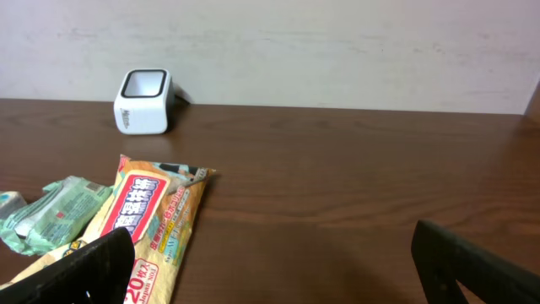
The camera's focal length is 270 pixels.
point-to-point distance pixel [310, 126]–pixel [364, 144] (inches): 4.2
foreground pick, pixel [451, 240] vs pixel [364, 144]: pixel [451, 240]
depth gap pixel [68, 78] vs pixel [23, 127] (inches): 3.3
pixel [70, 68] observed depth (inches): 22.9
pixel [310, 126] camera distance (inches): 20.7
